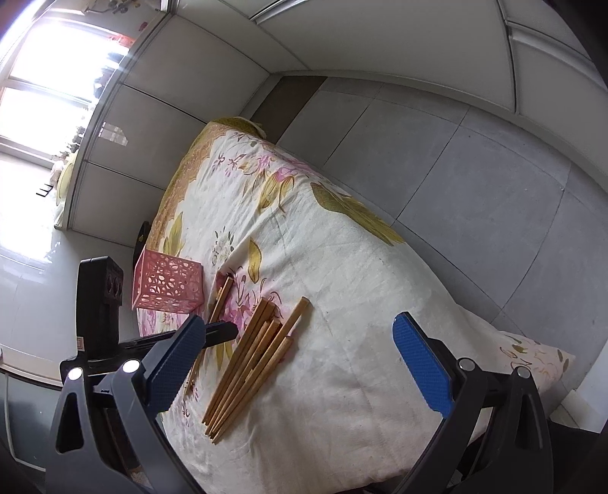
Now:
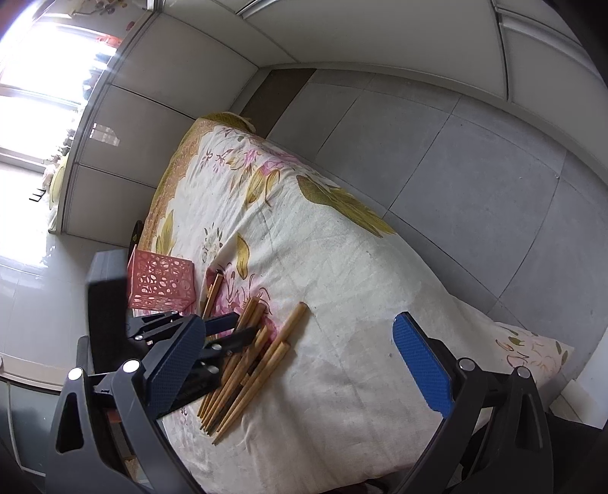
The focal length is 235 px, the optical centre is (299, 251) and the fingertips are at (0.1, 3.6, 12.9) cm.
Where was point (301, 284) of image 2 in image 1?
[314, 289]
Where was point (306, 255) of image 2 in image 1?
[320, 261]
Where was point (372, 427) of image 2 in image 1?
[379, 431]
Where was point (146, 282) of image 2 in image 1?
[154, 283]
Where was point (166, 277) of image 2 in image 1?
[175, 279]
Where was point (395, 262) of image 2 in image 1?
[406, 269]
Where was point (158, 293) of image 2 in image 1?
[166, 294]
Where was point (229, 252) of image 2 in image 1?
[240, 256]
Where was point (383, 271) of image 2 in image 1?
[395, 278]
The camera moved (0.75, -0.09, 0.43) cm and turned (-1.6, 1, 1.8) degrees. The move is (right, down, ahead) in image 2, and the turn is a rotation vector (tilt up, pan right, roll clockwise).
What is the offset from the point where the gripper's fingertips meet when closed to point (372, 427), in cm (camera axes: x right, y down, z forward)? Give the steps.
Match in image 1: (379, 431)
Lens distortion: too large to triangulate
Estimated depth ≈ 12.2 cm
Right of the camera ≈ 5.0 cm
Down from the camera ≈ 12.1 cm
From the fingertips = (right, down, depth) - fingertips = (5.0, 12.1, 12.2) - (0.1, 3.6, 12.9) = (4.9, 8.5, -0.7) cm
Would the fingertips close on that exact spot? no
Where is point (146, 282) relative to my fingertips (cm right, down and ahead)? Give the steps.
Match in image 1: (154, 283)
Lens distortion: too large to triangulate
Estimated depth ≈ 27.0 cm
Right of the camera ≈ -21.0 cm
Down from the camera ≈ 4.3 cm
From the fingertips = (right, down, depth) - fingertips = (-21.0, 4.3, 27.0) - (0.1, 3.6, 12.9) = (-21.1, 0.7, 14.1) cm
Would the fingertips close on that exact spot? no
